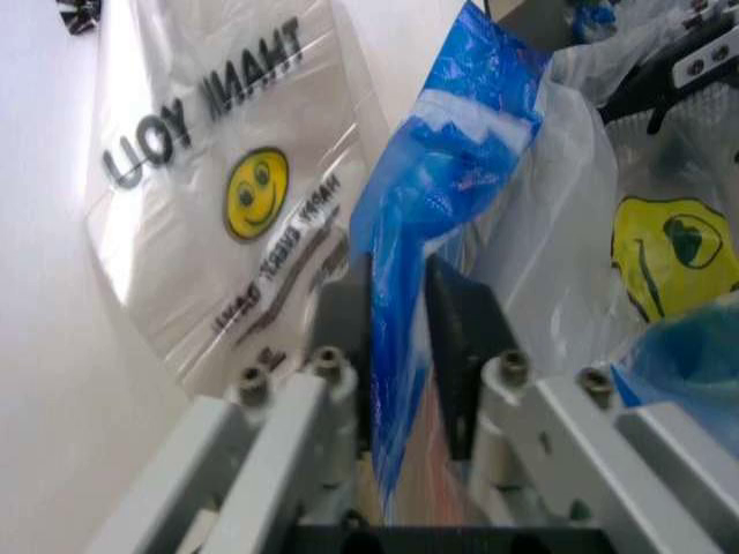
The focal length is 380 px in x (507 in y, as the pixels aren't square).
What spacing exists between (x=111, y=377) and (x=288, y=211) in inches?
8.83

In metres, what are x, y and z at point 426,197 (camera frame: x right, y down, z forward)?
(0.022, -0.024, 0.145)

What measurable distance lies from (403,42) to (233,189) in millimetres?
319

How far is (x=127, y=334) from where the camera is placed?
37.5 cm

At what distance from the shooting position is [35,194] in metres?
0.31

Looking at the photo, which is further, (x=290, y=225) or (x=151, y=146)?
(x=290, y=225)

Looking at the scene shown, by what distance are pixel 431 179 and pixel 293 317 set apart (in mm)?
322

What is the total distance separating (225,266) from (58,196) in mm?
145

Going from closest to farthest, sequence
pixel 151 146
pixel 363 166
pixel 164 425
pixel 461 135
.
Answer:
pixel 461 135
pixel 151 146
pixel 164 425
pixel 363 166

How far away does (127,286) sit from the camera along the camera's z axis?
331 millimetres

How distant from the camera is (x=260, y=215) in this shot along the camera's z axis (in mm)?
419

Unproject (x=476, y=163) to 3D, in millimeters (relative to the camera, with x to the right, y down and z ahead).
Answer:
(44, -36, 154)

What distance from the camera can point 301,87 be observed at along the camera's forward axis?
1.435 feet

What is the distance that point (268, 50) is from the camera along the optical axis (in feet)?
1.33

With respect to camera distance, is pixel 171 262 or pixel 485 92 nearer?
pixel 485 92

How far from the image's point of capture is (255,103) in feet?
1.35

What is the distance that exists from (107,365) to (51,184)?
0.443ft

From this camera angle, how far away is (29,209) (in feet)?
1.02

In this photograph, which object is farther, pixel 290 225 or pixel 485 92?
pixel 290 225

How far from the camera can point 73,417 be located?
0.36 metres

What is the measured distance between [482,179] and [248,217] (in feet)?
1.01

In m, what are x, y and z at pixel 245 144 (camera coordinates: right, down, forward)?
(-0.136, -0.113, 0.414)

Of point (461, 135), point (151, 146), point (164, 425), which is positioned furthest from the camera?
point (164, 425)
